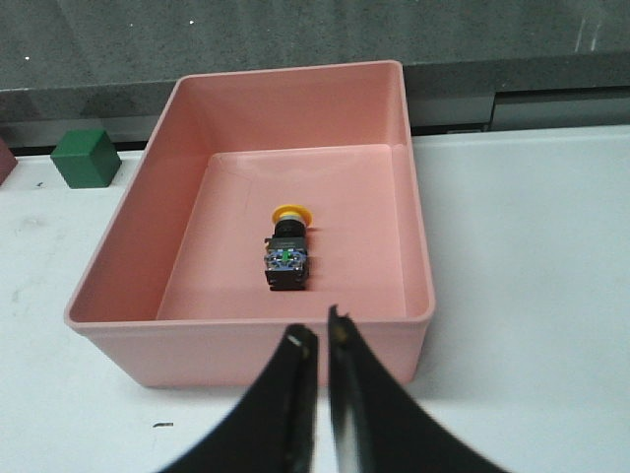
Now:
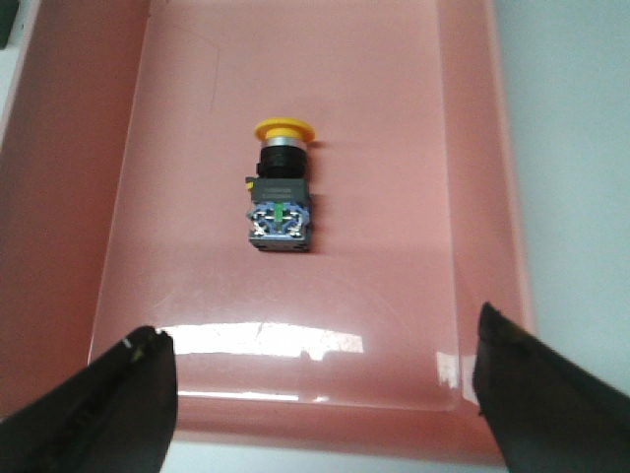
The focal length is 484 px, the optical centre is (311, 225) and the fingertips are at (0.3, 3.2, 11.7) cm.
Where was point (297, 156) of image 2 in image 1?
[299, 226]
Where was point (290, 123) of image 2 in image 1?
[296, 207]
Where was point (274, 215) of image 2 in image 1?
[282, 258]
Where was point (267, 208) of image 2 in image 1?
[277, 254]
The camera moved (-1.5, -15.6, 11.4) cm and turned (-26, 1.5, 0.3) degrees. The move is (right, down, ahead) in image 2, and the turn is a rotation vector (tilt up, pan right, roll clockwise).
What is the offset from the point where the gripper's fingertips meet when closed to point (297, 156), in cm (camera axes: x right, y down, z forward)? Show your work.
In image 1: (299, 226)
Lens distortion: small
With the camera's turn undone = (299, 226) rotated by (26, -1.5, -0.3) degrees = (283, -10)
Shift in y = -10 - 156 = -166 px
Pixels from centre = -10 - 225 = -235 px
Depth = (focal length * move down - pixels from centre * move ahead) / shift = (484 * (-15.6) - (-235) * 11.4) / (-166) = (-7550.4 - (-2679)) / (-166) = -4871.4 / (-166) = 29.3 cm
Right of the camera = (x - centre x) * depth / focal length = (297 - 311) * 29.3 / 484 = -0.8 cm
Down from the camera = (y - centre y) * depth / focal length = (156 - 225) * 29.3 / 484 = -4.2 cm
From the fingertips = (right, down, depth) - fingertips = (-0.8, -4.2, 29.3) - (0.3, 3.2, 11.7) = (-1.1, -7.4, 17.6) cm
Would the fingertips close on that exact spot? no
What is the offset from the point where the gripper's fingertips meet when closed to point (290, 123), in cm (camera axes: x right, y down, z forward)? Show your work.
In image 1: (296, 207)
Lens distortion: small
With the camera's turn undone = (296, 207) rotated by (26, -1.5, -0.3) degrees = (279, -34)
Shift in y = -34 - 123 = -157 px
Pixels from centre = -34 - 225 = -259 px
Depth = (focal length * move down - pixels from centre * move ahead) / shift = (484 * (-15.6) - (-259) * 11.4) / (-157) = (-7550.4 - (-2952.6)) / (-157) = -4597.8 / (-157) = 29.3 cm
Right of the camera = (x - centre x) * depth / focal length = (290 - 311) * 29.3 / 484 = -1.3 cm
Down from the camera = (y - centre y) * depth / focal length = (123 - 225) * 29.3 / 484 = -6.2 cm
From the fingertips = (right, down, depth) - fingertips = (-1.3, -6.2, 29.3) - (0.3, 3.2, 11.7) = (-1.6, -9.4, 17.6) cm
Would the fingertips close on that exact spot? no
